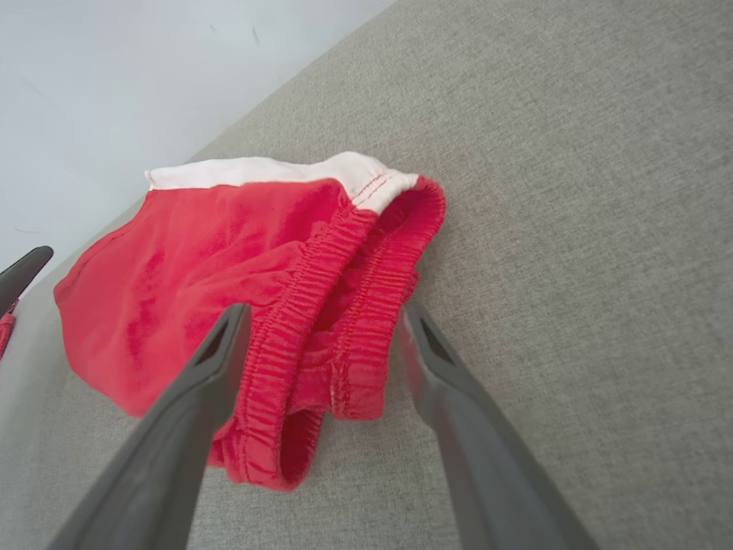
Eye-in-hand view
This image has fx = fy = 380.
The nearer to the camera, of the spot at pixel (502, 436) and the bunched waistband near (337, 305), is the spot at pixel (502, 436).
Of the spot at pixel (308, 472) and the spot at pixel (708, 172), the more distant from the viewpoint is the spot at pixel (308, 472).
In camera coordinates, the spot at pixel (534, 419) has a depth of 11.7 centimeters.
The spot at pixel (43, 188) is at a depth of 54.4 centimeters.
Going straight from the bunched waistband near (337, 305) to the spot at pixel (502, 436) covers 7.7 centimeters.
The scene depth at the spot at pixel (515, 165) is 15.3 centimeters.
